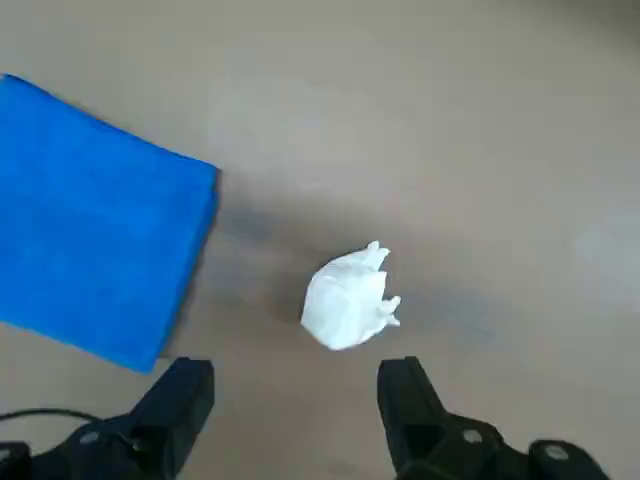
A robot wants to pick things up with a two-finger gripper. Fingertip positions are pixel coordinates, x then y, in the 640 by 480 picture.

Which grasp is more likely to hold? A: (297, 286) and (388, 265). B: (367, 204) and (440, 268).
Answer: A

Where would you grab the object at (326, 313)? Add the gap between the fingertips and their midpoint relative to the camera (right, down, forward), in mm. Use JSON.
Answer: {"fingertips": [[311, 267], [385, 330]], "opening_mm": 90, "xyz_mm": [24, 50, 347]}

